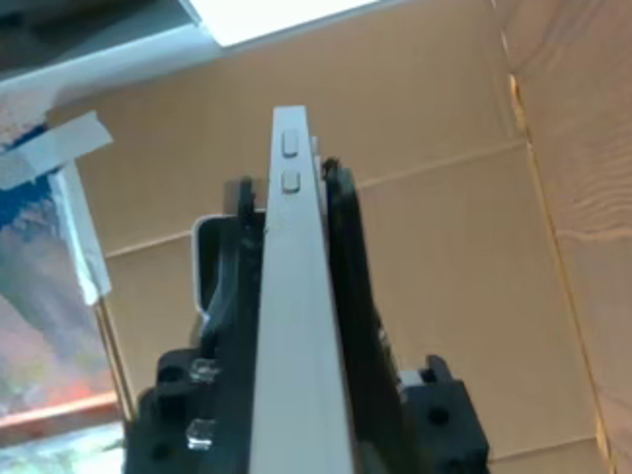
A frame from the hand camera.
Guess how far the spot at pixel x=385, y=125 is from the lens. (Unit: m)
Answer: 0.841
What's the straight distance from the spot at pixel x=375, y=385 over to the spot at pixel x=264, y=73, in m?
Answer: 0.755
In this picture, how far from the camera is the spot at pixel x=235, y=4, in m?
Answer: 0.776
